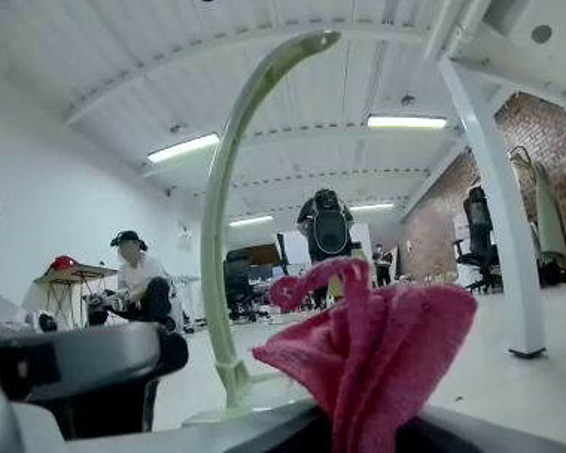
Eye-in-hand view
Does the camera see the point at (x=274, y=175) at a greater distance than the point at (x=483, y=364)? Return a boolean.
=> true
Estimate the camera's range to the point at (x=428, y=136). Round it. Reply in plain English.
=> Around 3.5m.
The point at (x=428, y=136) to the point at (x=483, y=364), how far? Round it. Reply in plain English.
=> That's roughly 4.3m.
